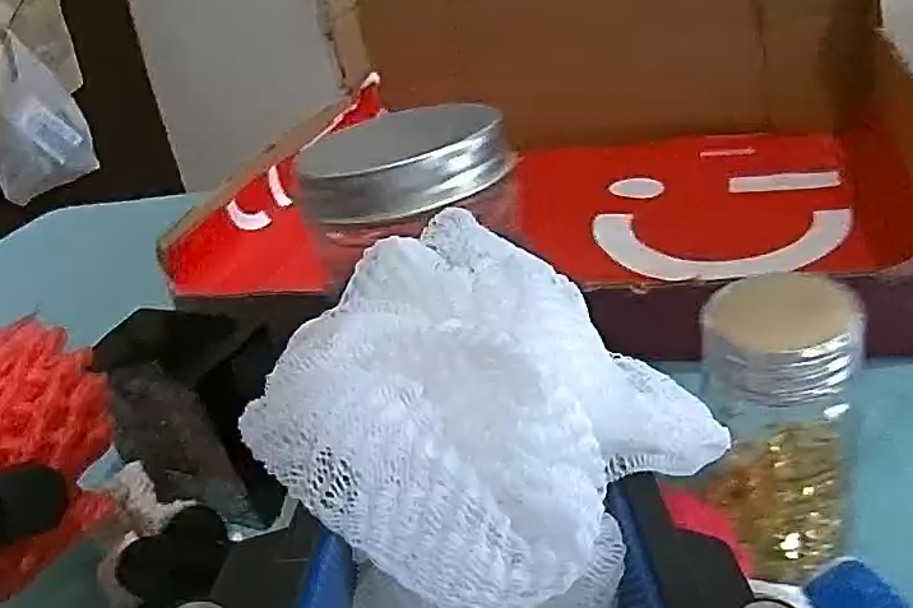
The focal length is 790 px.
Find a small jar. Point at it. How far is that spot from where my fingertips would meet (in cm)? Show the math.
Where the fingertips would meet: pixel (482, 486), depth: about 12.9 cm
Small jar: pixel (379, 177), depth: about 17.9 cm
Forward = object depth - fingertip depth = 17.9 - 12.9 = 5.0 cm
Right of the fingertips: about -2.3 cm
Down from the fingertips: about -5.8 cm
Straight-line distance = sqrt(forward^2 + right^2 + down^2) = sqrt(5.0^2 + (-2.3)^2 + (-5.8)^2) = 8.0 cm
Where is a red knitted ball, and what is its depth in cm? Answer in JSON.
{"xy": [4, 402], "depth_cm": 17.8}
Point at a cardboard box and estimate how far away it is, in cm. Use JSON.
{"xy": [698, 97], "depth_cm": 49.2}
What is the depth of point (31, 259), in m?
0.605
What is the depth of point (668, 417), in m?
0.110
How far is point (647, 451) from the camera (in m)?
0.107
